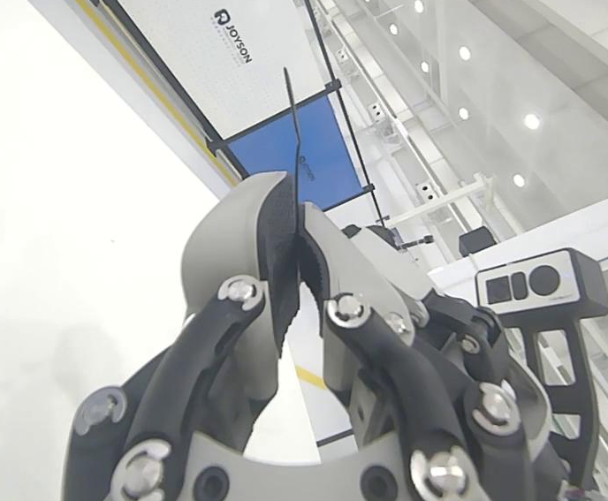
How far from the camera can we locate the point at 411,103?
715.9 centimetres

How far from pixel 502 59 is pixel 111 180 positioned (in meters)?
6.494

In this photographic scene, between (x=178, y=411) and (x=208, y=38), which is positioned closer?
(x=178, y=411)

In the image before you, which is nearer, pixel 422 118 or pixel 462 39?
pixel 462 39

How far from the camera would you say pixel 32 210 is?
10.53 inches

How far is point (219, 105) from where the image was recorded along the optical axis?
8.415ft

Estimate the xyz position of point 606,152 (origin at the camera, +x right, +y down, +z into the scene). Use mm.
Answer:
(3543, -1164, 4614)

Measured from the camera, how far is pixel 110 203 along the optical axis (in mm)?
361

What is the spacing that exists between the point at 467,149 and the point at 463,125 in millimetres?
436

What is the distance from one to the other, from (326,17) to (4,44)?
8.142 meters

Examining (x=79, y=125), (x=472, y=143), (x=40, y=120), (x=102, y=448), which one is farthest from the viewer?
(x=472, y=143)

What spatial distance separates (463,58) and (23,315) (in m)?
7.285

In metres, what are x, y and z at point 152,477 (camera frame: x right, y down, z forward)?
(-0.025, 0.037, 0.069)

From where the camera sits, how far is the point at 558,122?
16.520ft

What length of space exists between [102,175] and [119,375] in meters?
0.182

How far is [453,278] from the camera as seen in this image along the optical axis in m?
3.740

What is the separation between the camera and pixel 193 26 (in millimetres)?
2090

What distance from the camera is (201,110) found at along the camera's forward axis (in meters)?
2.575

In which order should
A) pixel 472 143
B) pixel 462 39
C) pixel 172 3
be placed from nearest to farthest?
pixel 172 3, pixel 462 39, pixel 472 143

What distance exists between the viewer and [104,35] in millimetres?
1916

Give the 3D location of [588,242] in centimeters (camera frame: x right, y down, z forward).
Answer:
(236.7, -8.3, 337.7)

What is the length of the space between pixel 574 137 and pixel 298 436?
577.0 cm
